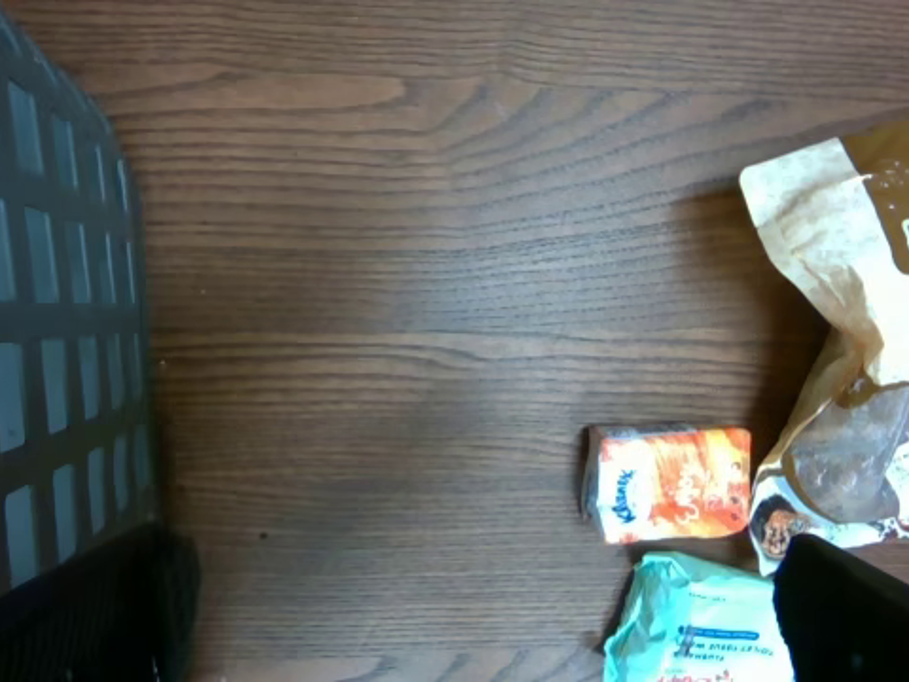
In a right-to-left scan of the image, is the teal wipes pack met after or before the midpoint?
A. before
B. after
A
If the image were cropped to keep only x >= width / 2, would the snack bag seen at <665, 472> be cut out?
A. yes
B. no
B
